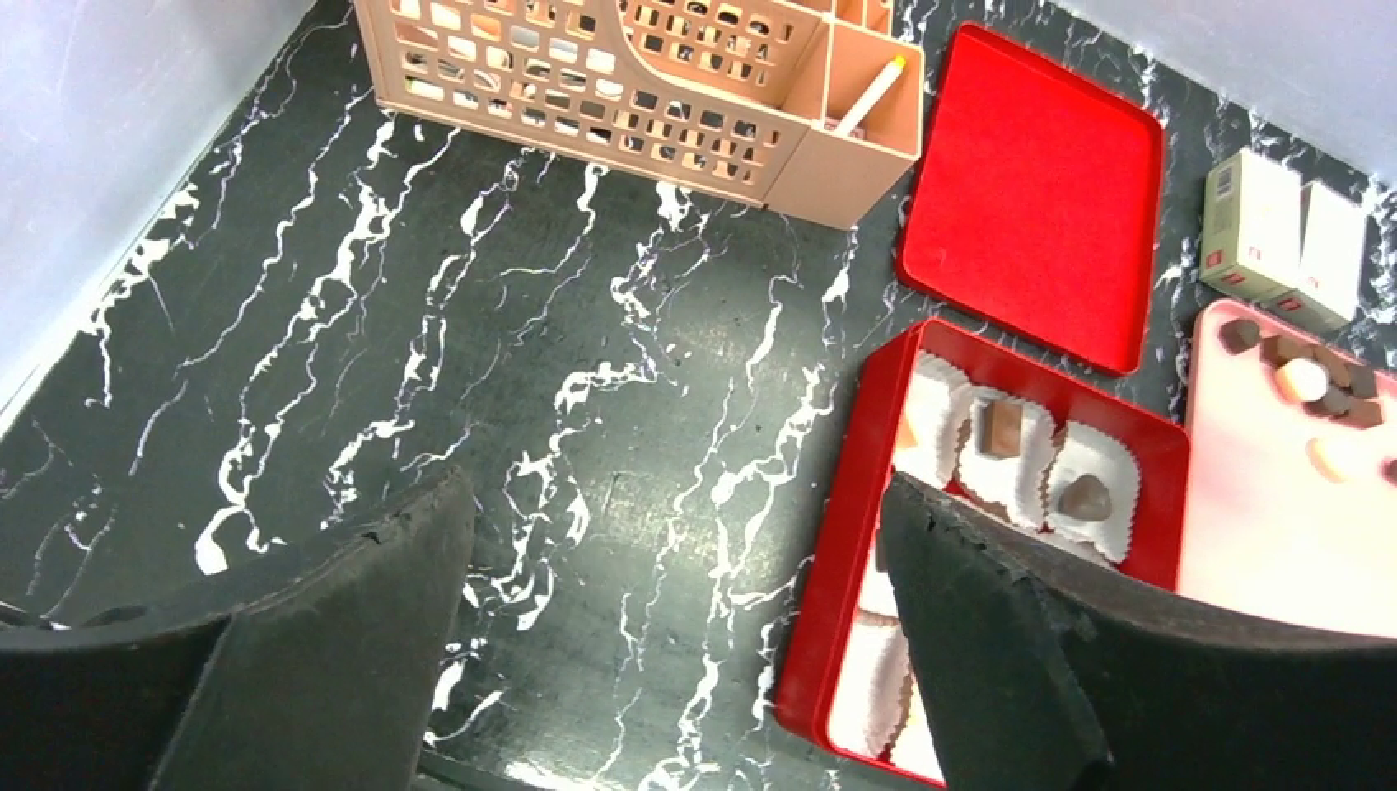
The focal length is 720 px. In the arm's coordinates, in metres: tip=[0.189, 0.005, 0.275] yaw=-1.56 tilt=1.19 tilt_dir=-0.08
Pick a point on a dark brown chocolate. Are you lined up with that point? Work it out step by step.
Dark brown chocolate: at (1084, 501)
Where the gripper would land if lowered straight down: (568, 569)
Error right in the image ≈ 0.325 m
Error up in the image ≈ 0.046 m
Image right, in the arm's axes = (cos(yaw), sin(yaw)) = (cos(-1.56), sin(-1.56)) = (0.011, -1.000)
Image up, in the arm's axes = (-sin(yaw), cos(yaw)) = (1.000, 0.011)
Move = error right × image right + error up × image up = 0.325 × (0.011, -1.000) + 0.046 × (1.000, 0.011) = (0.050, -0.324) m
New position = tip + move = (0.189, 0.005) + (0.050, -0.324) = (0.239, -0.319) m
Distance to move = √(0.050² + (-0.324)²) = 0.328 m
Lined up (within 0.02 m)? 0.328 ≥ 0.02, so no
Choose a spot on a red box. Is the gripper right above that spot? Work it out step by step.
Red box: at (1157, 440)
Where the gripper would land if lowered straight down: (568, 569)
Error right in the image ≈ 0.370 m
Error up in the image ≈ 0.085 m
Image right, in the arm's axes = (cos(yaw), sin(yaw)) = (cos(-1.56), sin(-1.56)) = (0.011, -1.000)
Image up, in the arm's axes = (-sin(yaw), cos(yaw)) = (1.000, 0.011)
Move = error right × image right + error up × image up = 0.370 × (0.011, -1.000) + 0.085 × (1.000, 0.011) = (0.089, -0.369) m
New position = tip + move = (0.189, 0.005) + (0.089, -0.369) = (0.278, -0.364) m
Distance to move = √(0.089² + (-0.369)²) = 0.380 m
Lined up (within 0.02 m)? 0.380 ≥ 0.02, so no
